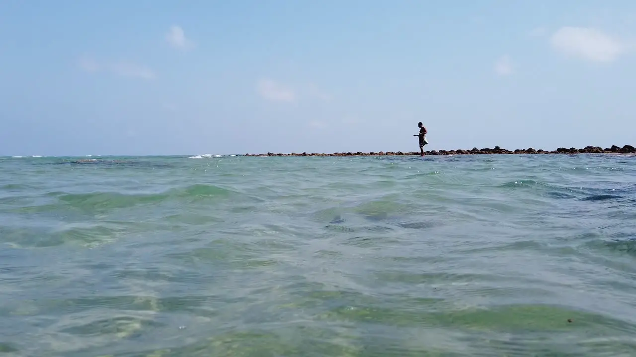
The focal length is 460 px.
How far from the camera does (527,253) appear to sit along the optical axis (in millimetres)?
3531

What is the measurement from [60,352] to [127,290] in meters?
0.82

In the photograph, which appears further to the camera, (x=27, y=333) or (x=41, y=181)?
(x=41, y=181)

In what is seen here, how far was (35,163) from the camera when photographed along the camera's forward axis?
80.5 feet

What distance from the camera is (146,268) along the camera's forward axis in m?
3.31

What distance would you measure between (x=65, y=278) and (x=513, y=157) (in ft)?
80.1

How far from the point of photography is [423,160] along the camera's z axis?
20078 millimetres

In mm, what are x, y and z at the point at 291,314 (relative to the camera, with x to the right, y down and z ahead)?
(-137, 715, 2408)

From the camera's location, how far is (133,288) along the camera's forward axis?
288 cm

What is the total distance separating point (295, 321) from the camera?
7.61 ft

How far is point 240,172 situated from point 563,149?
78.5 feet

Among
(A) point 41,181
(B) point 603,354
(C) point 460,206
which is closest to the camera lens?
(B) point 603,354

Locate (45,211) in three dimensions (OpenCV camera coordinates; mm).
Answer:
(-3618, 445, 6098)

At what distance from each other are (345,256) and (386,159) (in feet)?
68.6

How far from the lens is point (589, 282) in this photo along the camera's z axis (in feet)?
9.19

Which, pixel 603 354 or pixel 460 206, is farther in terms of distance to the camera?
pixel 460 206

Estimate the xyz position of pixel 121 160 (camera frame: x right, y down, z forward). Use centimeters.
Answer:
(-1219, -113, 2850)

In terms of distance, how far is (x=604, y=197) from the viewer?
665cm

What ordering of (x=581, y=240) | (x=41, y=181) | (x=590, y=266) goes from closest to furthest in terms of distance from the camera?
(x=590, y=266) < (x=581, y=240) < (x=41, y=181)

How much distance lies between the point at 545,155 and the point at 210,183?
2256 cm

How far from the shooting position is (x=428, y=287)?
2.78 m

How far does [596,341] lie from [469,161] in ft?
57.9

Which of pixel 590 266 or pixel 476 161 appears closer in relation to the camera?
pixel 590 266
